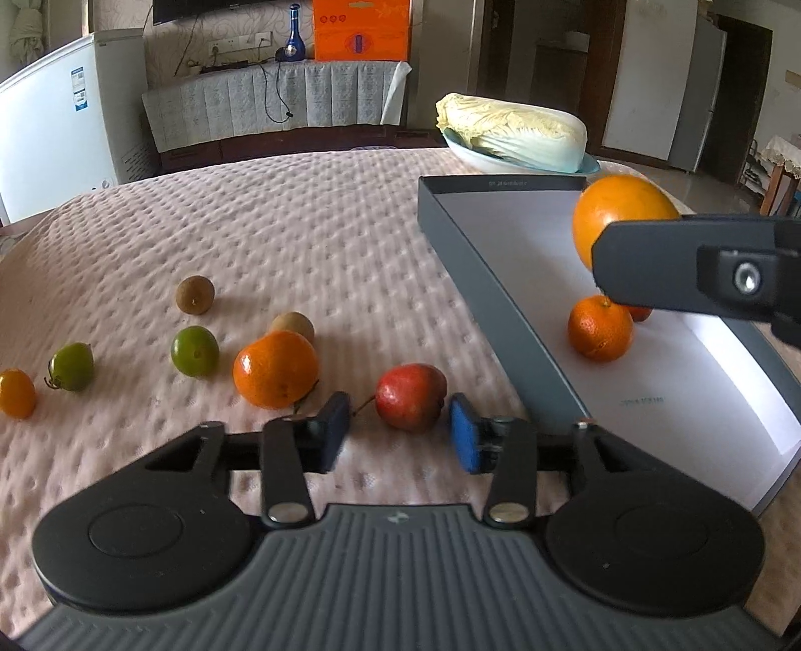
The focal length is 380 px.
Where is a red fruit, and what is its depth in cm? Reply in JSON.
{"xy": [410, 397], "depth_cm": 14.9}
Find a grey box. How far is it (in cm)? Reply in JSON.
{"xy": [480, 295], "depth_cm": 20.4}
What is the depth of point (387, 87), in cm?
141.5
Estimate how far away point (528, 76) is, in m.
2.793
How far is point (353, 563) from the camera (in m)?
0.049
